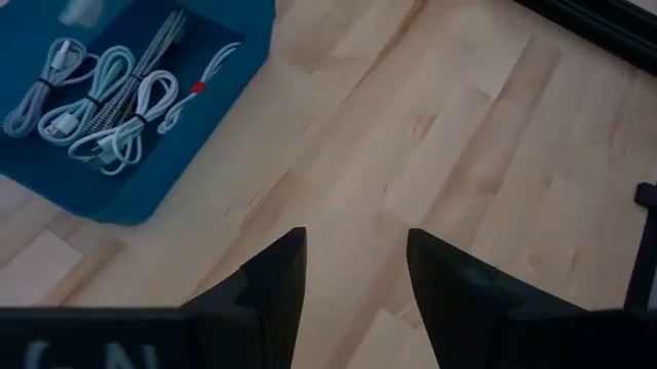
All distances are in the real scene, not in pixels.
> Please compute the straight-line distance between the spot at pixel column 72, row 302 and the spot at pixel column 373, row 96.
I'd say 34.1cm.
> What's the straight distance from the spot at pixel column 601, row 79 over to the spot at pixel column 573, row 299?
Straight line: 30.2cm.
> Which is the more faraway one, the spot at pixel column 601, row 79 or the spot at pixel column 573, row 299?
The spot at pixel column 601, row 79 is more distant.
